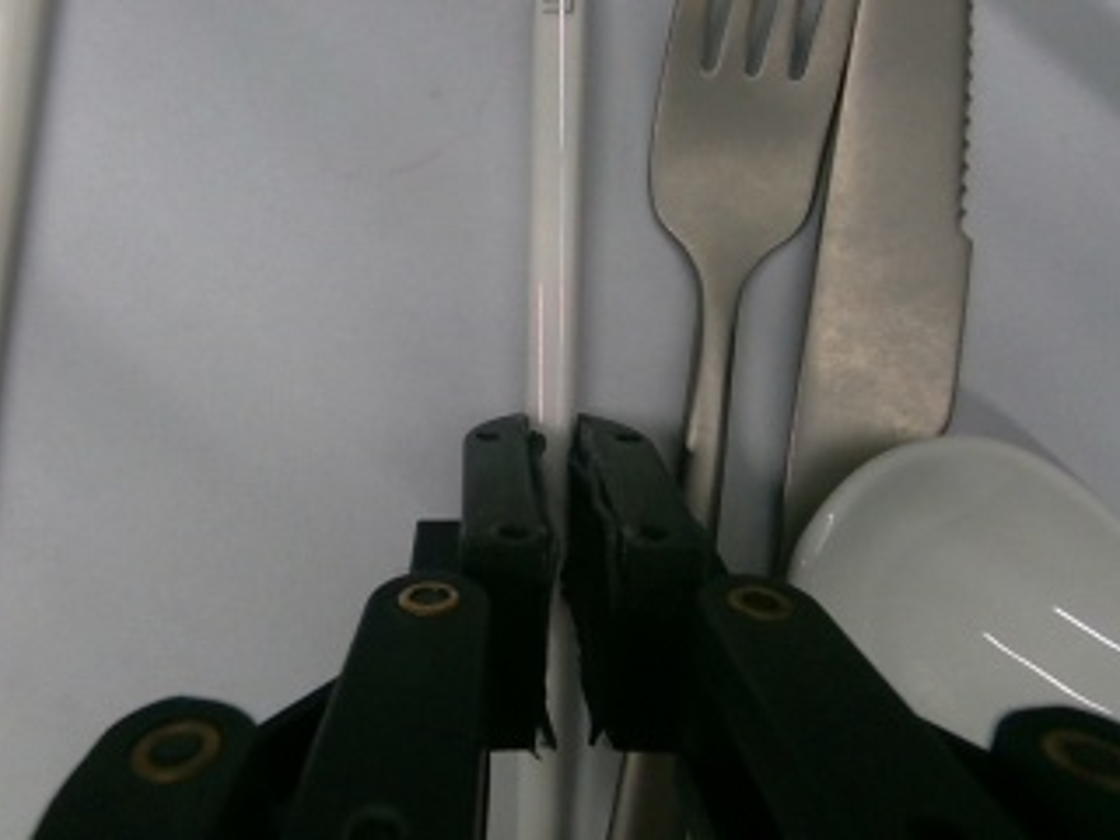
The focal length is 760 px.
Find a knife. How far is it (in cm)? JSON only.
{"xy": [883, 344], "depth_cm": 10.3}
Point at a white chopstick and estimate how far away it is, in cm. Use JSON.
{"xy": [12, 64], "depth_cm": 11.7}
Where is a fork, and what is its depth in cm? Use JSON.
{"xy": [747, 103], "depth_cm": 10.3}
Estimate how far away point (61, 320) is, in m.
0.117
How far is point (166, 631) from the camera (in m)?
0.116
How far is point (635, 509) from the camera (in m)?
0.074
